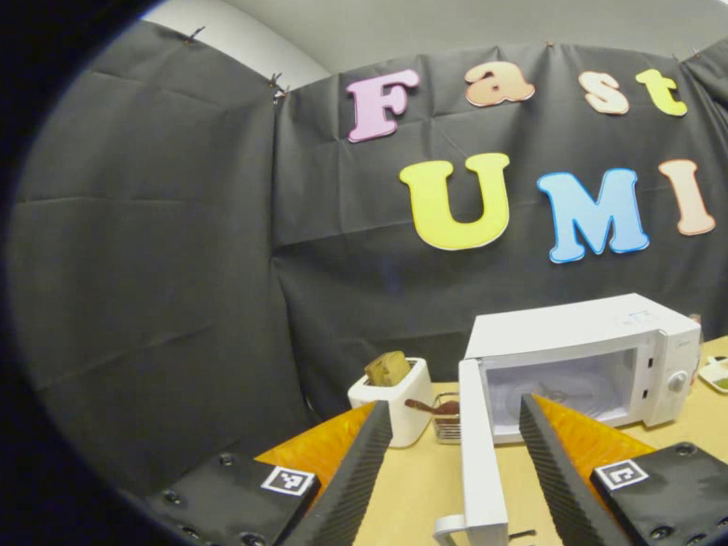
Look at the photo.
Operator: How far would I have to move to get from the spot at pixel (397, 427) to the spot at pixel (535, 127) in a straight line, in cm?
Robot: 110.1 cm
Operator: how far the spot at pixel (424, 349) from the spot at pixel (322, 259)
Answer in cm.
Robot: It comes to 46.4 cm.
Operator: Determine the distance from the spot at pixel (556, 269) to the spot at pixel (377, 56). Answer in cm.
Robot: 244.5 cm
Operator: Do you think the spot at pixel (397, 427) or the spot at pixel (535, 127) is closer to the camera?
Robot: The spot at pixel (397, 427) is the nearer one.
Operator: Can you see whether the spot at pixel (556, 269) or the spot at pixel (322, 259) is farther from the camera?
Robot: The spot at pixel (322, 259), it's more distant.
